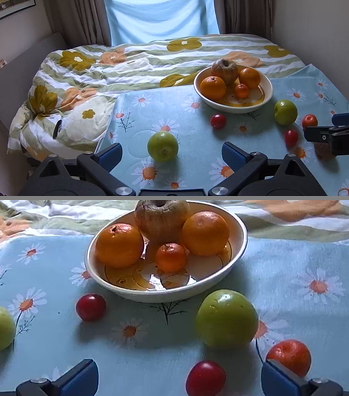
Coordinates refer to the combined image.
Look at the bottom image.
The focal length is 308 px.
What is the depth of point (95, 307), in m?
0.323
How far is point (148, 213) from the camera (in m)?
0.372
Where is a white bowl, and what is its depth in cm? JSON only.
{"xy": [238, 244], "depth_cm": 35.9}
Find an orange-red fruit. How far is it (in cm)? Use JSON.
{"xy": [290, 356], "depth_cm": 23.3}
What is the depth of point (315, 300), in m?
0.310
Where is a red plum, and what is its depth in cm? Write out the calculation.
Pixel: (205, 380)
Endpoints: (190, 371), (220, 392)
Apparent size = sqrt((220 - 190)**2 + (392 - 371)**2) = 37 px
Actual size ~ 3.0 cm
Distance from the camera = focal length * actual size / apparent size = 308 * 3.0 / 37 = 25.0 cm
